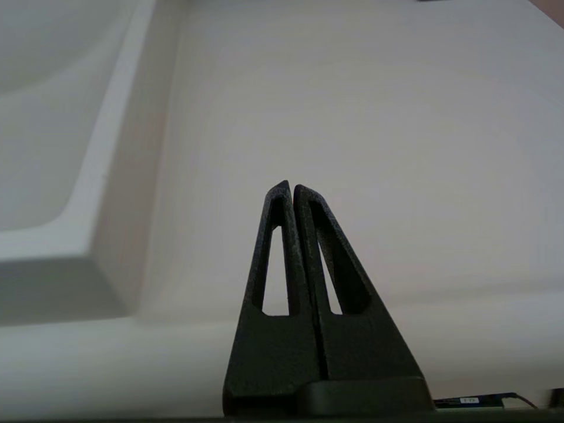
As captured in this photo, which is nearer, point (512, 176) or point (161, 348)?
point (161, 348)

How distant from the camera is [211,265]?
219mm

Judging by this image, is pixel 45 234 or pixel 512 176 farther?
pixel 512 176

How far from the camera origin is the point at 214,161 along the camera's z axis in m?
0.27

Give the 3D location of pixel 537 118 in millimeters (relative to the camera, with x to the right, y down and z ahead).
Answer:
(195, -71, 294)

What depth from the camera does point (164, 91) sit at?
305mm

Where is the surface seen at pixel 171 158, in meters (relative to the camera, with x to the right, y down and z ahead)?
(-0.081, -0.038, 0.274)

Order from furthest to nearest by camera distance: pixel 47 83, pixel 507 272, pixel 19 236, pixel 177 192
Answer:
pixel 47 83
pixel 177 192
pixel 507 272
pixel 19 236

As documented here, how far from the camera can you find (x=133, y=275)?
7.76 inches

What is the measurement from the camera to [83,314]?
0.18 metres

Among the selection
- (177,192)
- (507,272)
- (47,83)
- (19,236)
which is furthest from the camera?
(47,83)

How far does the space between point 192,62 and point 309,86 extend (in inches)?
4.62

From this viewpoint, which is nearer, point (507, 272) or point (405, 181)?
point (507, 272)

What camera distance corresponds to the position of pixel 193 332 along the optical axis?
7.15 inches

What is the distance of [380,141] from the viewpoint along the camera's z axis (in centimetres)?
28.3

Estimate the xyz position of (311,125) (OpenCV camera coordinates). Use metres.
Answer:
(0.022, -0.067, 0.294)

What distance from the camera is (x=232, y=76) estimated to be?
33.7cm

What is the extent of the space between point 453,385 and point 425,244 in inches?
3.05

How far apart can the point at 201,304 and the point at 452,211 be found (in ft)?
0.54

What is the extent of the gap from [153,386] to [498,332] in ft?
0.56

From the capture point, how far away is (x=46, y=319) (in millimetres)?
183

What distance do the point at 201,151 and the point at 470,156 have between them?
7.64 inches

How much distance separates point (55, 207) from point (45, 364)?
140 mm
